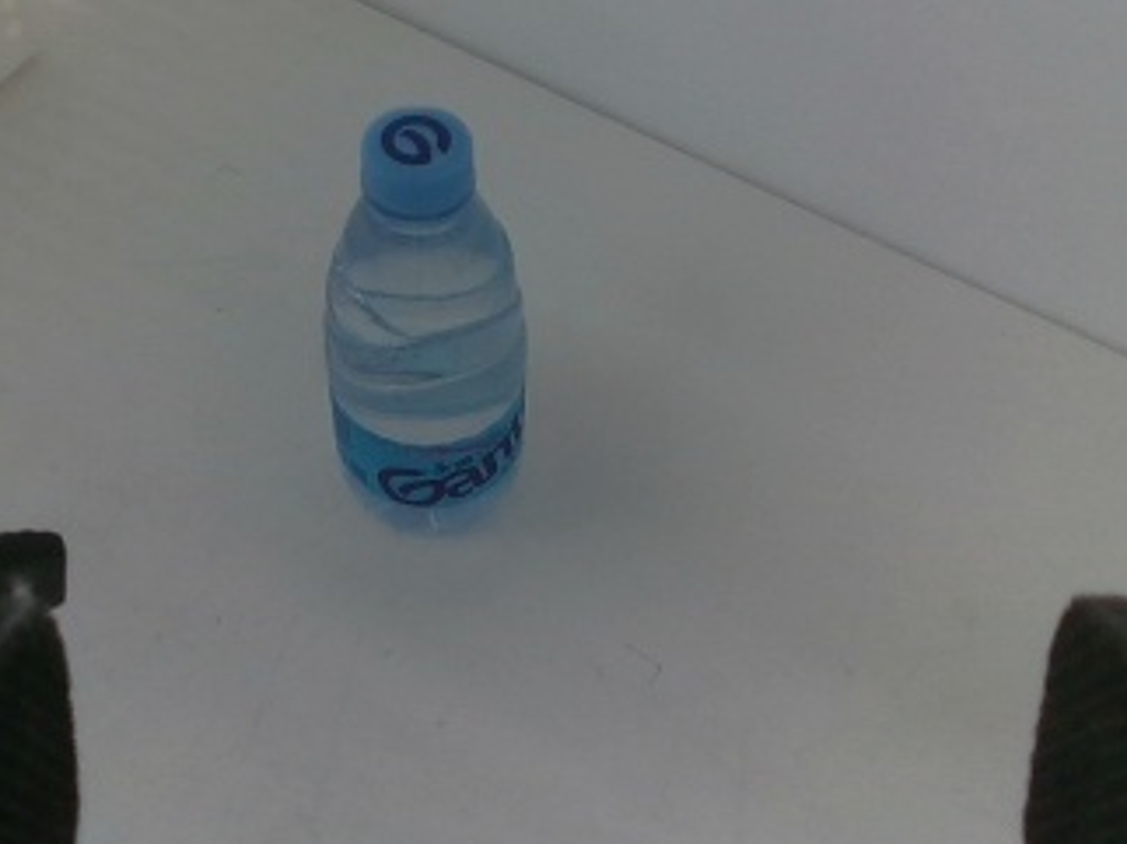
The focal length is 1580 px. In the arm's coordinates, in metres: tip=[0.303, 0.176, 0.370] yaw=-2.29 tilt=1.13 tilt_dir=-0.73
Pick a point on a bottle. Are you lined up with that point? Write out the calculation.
Bottle: pixel (425, 299)
Spot straight below the gripper: below the picture
Error right in the picture ≈ -0.017 m
Error up in the picture ≈ 0.262 m
Picture right, in the arm's axes = (cos(yaw), sin(yaw)) = (cos(-2.29), sin(-2.29)) = (-0.659, -0.752)
Picture up, in the arm's axes = (-sin(yaw), cos(yaw)) = (0.752, -0.659)
Move = error right * picture right + error up * picture up = -0.017 * (-0.659, -0.752) + 0.262 * (0.752, -0.659) = (0.208, -0.160) m
Target = tip + move = (0.303, 0.176) + (0.208, -0.160) = (0.511, 0.016) m
Distance to move = sqrt(0.208^2 + (-0.160)^2) = 0.262 m
Lined up (within 0.02 m)? 0.262 >= 0.02, so no
